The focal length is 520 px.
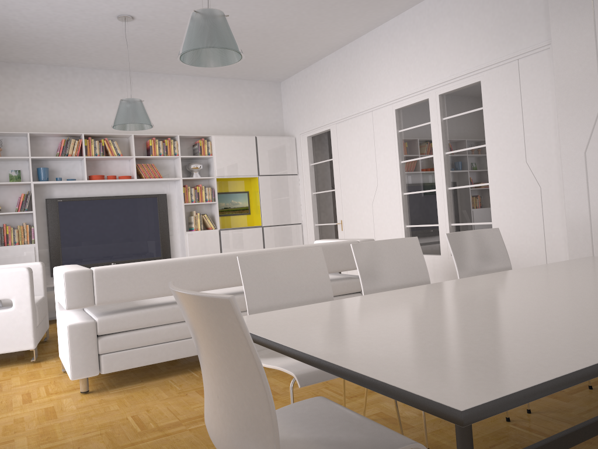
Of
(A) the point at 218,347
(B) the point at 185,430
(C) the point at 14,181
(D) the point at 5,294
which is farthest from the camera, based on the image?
(C) the point at 14,181

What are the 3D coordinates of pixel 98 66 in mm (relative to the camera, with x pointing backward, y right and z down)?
(-7516, -2912, -2127)

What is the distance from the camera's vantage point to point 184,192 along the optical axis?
786cm

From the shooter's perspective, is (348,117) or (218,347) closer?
(218,347)

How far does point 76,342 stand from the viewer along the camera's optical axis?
346 centimetres

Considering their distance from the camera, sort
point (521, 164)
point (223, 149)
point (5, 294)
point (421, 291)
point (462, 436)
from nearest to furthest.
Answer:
point (462, 436) < point (421, 291) < point (5, 294) < point (521, 164) < point (223, 149)

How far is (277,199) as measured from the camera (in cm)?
855

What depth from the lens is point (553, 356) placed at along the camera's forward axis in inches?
46.8

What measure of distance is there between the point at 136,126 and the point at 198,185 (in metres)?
2.25

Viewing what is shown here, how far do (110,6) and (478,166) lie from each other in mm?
4298

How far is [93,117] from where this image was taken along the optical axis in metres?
7.56

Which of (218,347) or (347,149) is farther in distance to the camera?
(347,149)

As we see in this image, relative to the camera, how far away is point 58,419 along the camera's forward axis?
10.1 feet

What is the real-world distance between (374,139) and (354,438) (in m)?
5.86

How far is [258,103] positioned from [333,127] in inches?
69.3

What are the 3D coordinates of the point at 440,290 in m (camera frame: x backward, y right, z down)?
(-2.27, 0.62, 0.34)

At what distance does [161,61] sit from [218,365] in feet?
22.7

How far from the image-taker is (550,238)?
4.80 metres

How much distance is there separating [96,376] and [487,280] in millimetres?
2998

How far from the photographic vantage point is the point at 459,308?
72.2 inches

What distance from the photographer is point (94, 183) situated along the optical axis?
24.3ft

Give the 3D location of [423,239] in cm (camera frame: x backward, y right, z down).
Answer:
(-633, 152, 32)

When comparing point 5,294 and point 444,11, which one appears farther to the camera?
point 444,11
